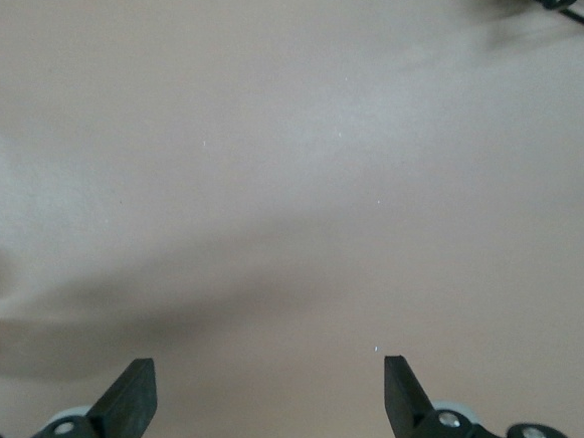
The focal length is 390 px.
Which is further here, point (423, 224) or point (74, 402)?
point (74, 402)

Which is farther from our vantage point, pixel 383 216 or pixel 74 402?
pixel 74 402

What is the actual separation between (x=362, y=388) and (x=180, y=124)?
0.489 meters

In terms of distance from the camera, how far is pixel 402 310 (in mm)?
588

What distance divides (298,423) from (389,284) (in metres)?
0.269

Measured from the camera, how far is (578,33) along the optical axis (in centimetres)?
52.3

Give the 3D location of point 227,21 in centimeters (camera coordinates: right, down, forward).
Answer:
(-9.0, -27.5, 54.0)

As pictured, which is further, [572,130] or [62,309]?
[62,309]

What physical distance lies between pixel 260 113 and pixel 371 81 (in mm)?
162

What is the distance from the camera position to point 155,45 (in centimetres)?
54.9

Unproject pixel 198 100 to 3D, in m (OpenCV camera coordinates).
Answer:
(-0.134, -0.169, 0.557)

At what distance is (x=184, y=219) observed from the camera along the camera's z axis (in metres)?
0.582

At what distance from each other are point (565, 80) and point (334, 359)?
52.3 cm

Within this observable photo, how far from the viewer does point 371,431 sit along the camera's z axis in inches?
24.28

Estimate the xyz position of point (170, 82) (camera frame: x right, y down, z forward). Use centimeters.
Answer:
(-17.3, -19.4, 55.5)

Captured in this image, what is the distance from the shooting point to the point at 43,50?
55.6cm

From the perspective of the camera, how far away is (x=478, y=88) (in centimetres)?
53.9

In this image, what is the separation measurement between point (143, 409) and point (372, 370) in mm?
525

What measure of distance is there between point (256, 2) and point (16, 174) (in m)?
0.433

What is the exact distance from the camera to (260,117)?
0.557m

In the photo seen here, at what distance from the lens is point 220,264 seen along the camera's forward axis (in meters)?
0.590
